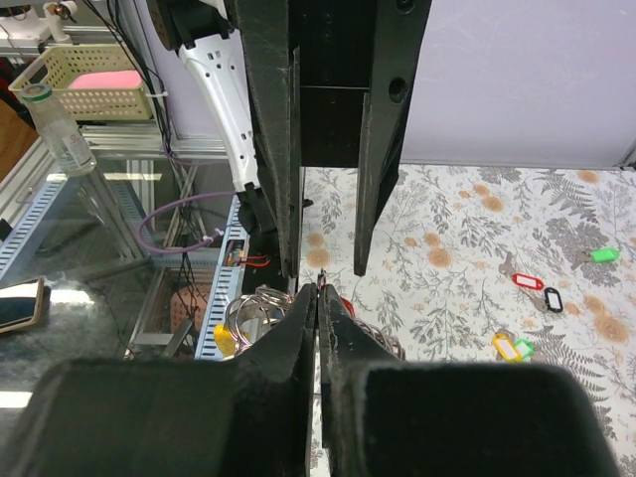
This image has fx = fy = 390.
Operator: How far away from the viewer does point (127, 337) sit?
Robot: 54.7 cm
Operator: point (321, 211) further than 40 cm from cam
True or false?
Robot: true
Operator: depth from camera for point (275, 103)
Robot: 16.3 cm
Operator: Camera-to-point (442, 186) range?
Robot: 76.1 cm
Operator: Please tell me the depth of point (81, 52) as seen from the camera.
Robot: 100.3 cm
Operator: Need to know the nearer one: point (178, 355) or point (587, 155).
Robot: point (178, 355)
